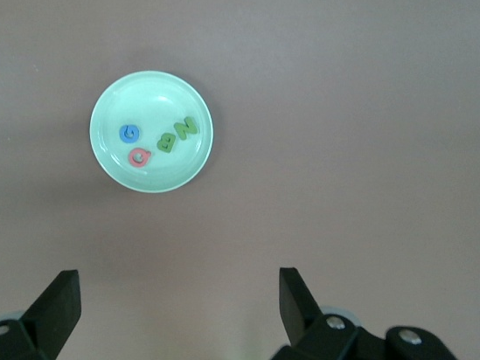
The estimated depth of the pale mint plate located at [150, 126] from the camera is 57 cm.
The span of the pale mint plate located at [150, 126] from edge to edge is 20 cm.
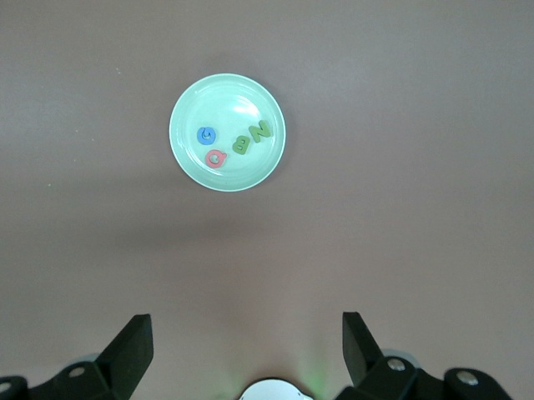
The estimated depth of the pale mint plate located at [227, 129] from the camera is 57 cm.
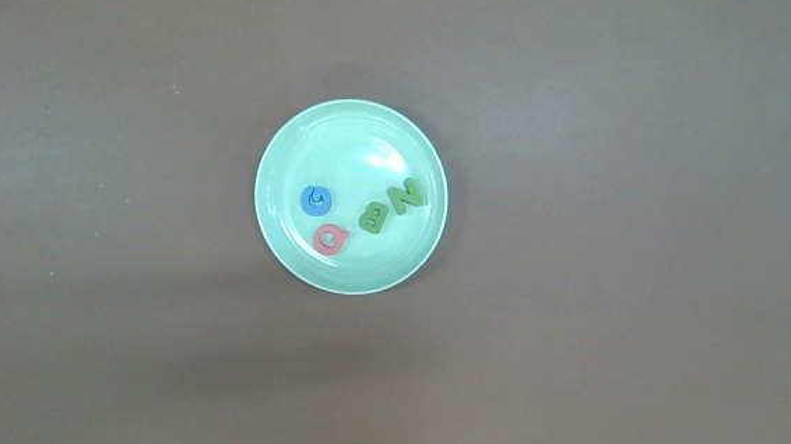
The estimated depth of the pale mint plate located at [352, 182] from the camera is 57 cm.
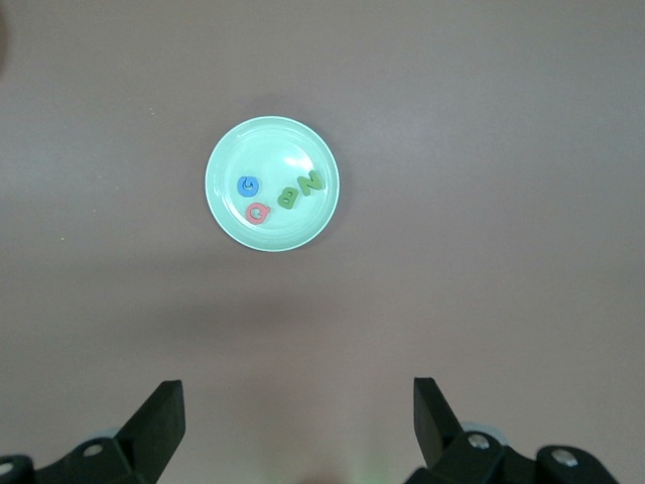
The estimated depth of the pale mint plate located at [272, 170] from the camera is 59 cm.
